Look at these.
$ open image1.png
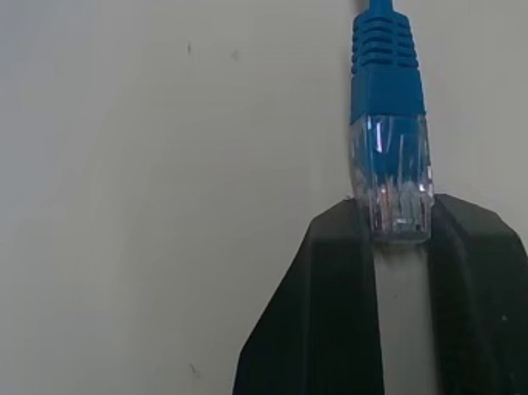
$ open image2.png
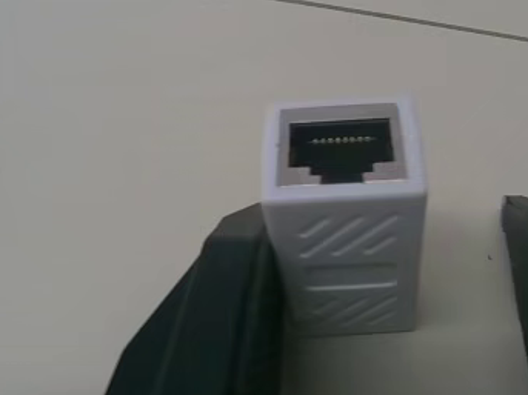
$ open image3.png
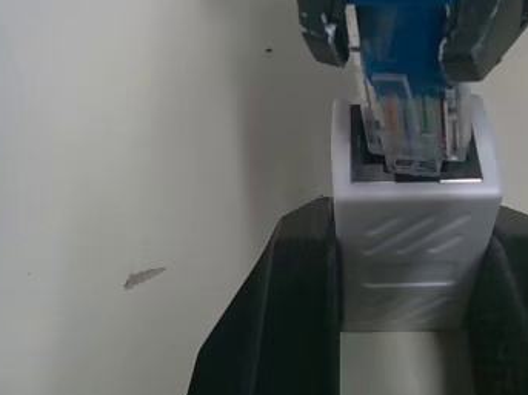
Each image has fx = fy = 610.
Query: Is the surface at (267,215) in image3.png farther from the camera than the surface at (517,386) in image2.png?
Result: yep
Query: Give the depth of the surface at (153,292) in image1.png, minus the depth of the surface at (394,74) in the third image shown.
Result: 0.040 metres
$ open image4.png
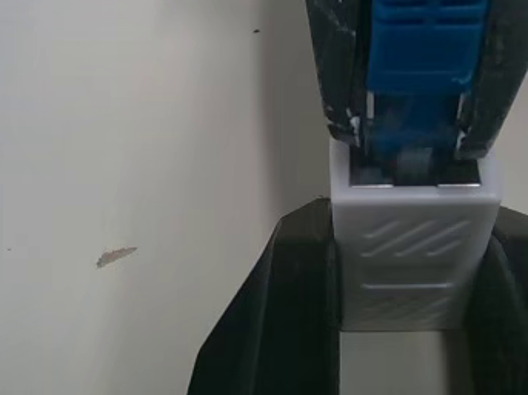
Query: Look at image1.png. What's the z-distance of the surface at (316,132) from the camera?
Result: ~0.114 metres
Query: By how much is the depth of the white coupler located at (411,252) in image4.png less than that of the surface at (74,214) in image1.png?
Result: 0.042 metres
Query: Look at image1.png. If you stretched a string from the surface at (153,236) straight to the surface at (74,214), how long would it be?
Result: ~0.017 metres
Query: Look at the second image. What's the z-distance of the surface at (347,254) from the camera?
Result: ~0.083 metres
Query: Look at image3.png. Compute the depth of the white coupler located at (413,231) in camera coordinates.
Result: ~0.076 metres
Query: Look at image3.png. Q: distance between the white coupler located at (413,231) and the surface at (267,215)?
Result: ~0.041 metres
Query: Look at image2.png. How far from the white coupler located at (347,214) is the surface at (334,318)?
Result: ~0.021 metres
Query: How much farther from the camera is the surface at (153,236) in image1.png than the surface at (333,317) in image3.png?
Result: 0.045 metres
